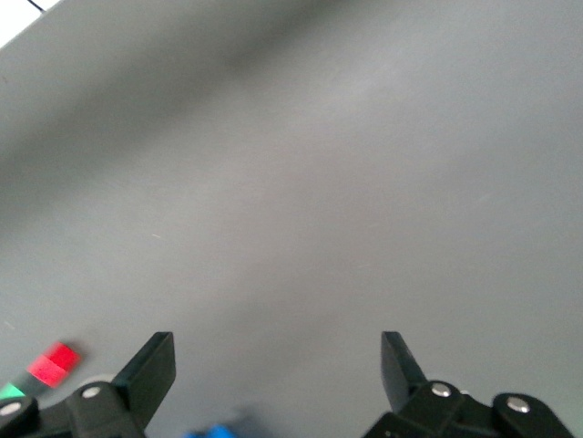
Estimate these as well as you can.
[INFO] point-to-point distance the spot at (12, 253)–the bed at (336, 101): Not visible
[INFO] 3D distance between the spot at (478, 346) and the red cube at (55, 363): 62.4 cm
